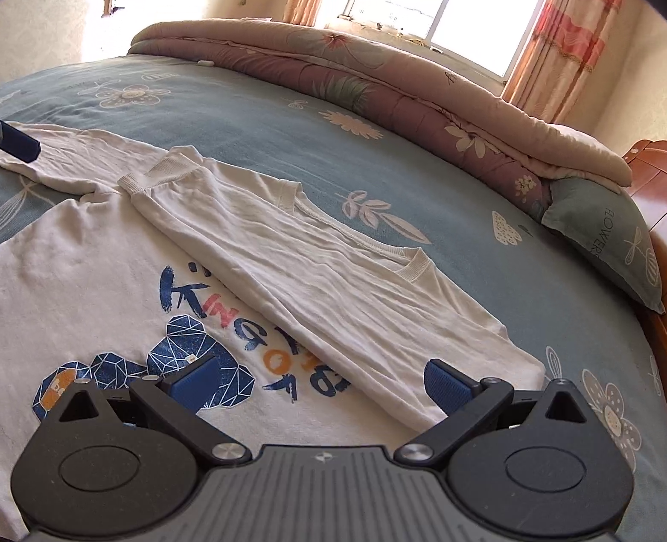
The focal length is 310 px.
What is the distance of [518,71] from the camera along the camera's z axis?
61.64 inches

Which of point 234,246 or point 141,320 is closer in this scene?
point 141,320

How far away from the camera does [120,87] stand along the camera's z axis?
502mm

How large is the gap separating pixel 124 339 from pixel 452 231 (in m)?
0.397

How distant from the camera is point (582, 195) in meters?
0.564

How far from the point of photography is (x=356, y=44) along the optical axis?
0.710 meters

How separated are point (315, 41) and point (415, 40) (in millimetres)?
1714

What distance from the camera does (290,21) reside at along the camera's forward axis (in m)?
1.943

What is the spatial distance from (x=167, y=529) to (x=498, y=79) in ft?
8.471

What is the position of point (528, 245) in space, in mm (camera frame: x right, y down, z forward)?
(359, -50, 507)

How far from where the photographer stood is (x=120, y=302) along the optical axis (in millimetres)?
175

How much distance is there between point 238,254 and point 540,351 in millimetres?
326

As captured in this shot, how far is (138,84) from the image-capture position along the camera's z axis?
0.534 meters

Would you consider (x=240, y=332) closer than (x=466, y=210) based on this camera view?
Yes

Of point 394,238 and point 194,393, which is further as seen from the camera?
point 394,238

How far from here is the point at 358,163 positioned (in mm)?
488

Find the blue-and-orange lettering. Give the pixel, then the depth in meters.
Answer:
[259,341], 0.194 meters

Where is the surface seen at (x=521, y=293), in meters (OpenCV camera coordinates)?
(0.246, 0.027, 0.364)

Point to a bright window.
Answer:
(428,18)
